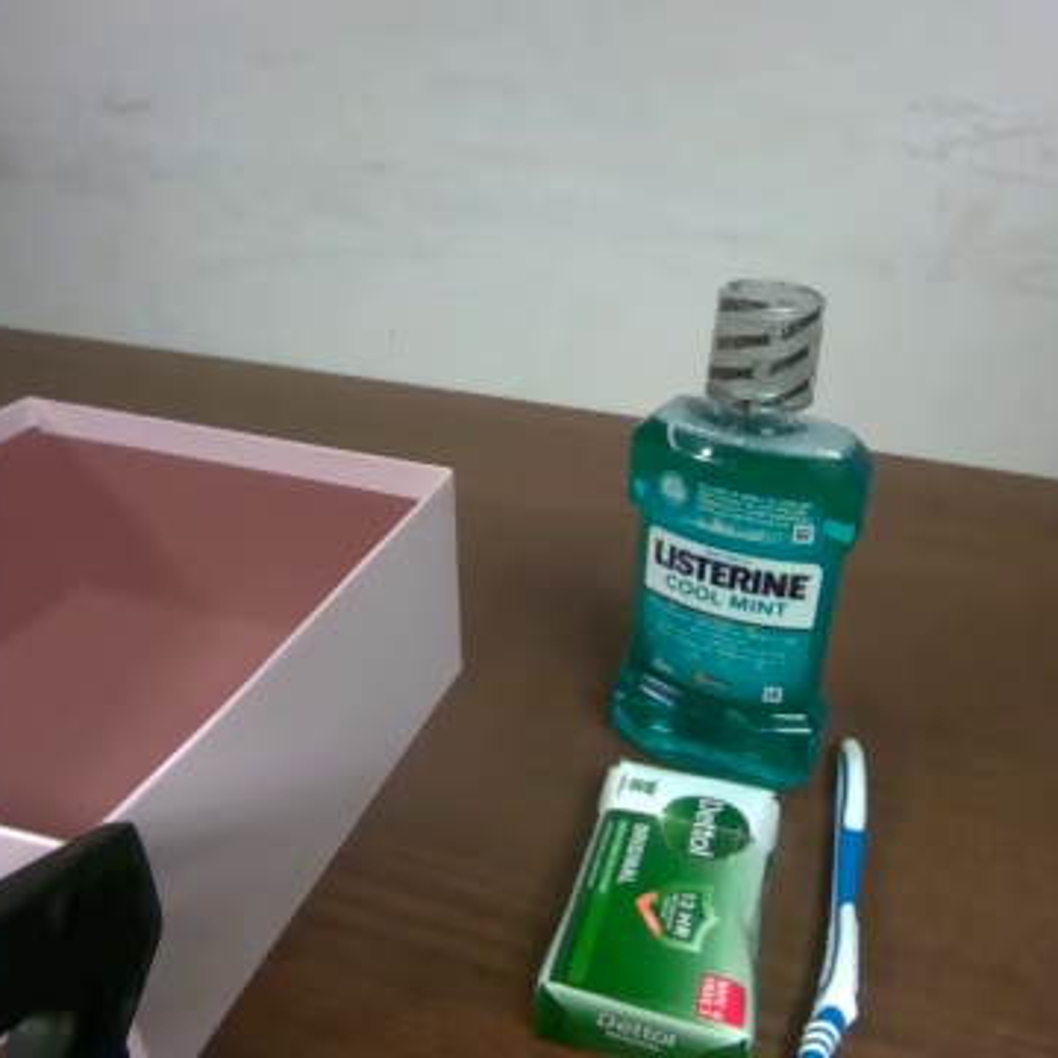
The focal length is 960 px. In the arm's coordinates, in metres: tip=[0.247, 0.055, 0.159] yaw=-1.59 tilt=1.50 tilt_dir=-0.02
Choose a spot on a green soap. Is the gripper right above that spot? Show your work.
Green soap: pixel (650, 968)
Going straight down, the gripper lands: below the image
Offset right in the image ≈ 0.016 m
Offset up in the image ≈ 0.096 m
Image right, in the arm's axes = (cos(yaw), sin(yaw)) = (cos(-1.59), sin(-1.59)) = (-0.019, -1.000)
Image up, in the arm's axes = (-sin(yaw), cos(yaw)) = (1.000, -0.019)
Move = offset right * image right + offset up * image up = 0.016 * (-0.019, -1.000) + 0.096 * (1.000, -0.019) = (0.096, -0.018) m
New position = tip + move = (0.247, 0.055) + (0.096, -0.018) = (0.343, 0.037) m
Distance to move = sqrt(0.096^2 + (-0.018)^2) = 0.098 m
Lined up (within 0.02 m)? 0.098 >= 0.02, so no
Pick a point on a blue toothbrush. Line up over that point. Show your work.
Blue toothbrush: pixel (833, 1015)
Going straight down, the gripper lands: below the image
Offset right in the image ≈ 0.067 m
Offset up in the image ≈ 0.095 m
Image right, in the arm's axes = (cos(yaw), sin(yaw)) = (cos(-1.59), sin(-1.59)) = (-0.019, -1.000)
Image up, in the arm's axes = (-sin(yaw), cos(yaw)) = (1.000, -0.019)
Move = offset right * image right + offset up * image up = 0.067 * (-0.019, -1.000) + 0.095 * (1.000, -0.019) = (0.094, -0.069) m
New position = tip + move = (0.247, 0.055) + (0.094, -0.069) = (0.341, -0.014) m
Distance to move = sqrt(0.094^2 + (-0.069)^2) = 0.117 m
Lined up to begin with (within 0.02 m)? 0.117 >= 0.02, so no
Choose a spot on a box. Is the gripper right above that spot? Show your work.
Box: pixel (86, 621)
Going straight down, the gripper lands: below the image
Offset right in the image ≈ -0.224 m
Offset up in the image ≈ 0.274 m
Image right, in the arm's axes = (cos(yaw), sin(yaw)) = (cos(-1.59), sin(-1.59)) = (-0.019, -1.000)
Image up, in the arm's axes = (-sin(yaw), cos(yaw)) = (1.000, -0.019)
Move = offset right * image right + offset up * image up = -0.224 * (-0.019, -1.000) + 0.274 * (1.000, -0.019) = (0.278, 0.219) m
New position = tip + move = (0.247, 0.055) + (0.278, 0.219) = (0.525, 0.274) m
Distance to move = sqrt(0.278^2 + 0.219^2) = 0.354 m
Lined up (within 0.02 m)? 0.354 >= 0.02, so no
